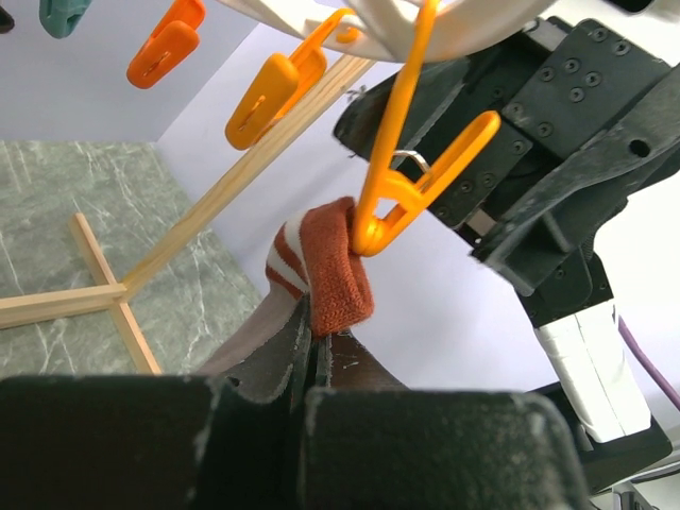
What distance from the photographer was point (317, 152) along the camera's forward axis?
765 mm

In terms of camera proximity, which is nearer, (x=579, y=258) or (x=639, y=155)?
(x=639, y=155)

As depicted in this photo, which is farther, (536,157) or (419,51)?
(536,157)

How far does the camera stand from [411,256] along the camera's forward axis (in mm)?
760

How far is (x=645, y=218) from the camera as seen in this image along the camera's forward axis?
0.641 m

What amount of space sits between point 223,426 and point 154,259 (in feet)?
1.696

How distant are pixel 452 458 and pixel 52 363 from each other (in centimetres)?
55.3

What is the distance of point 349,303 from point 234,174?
0.363 metres

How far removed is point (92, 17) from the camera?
20.39 inches

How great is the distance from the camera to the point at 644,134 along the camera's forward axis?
143 mm

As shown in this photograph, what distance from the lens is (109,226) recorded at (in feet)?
2.090

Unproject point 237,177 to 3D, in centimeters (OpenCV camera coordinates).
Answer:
(-10.8, -8.5, 44.2)

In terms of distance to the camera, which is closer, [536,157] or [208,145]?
[536,157]

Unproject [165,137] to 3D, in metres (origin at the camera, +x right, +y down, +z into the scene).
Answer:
(-0.359, -0.248, 0.855)

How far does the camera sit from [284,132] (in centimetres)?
40.5

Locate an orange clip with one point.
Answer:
(409,186)

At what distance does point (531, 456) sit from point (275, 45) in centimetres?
82.5

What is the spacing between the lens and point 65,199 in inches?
23.65
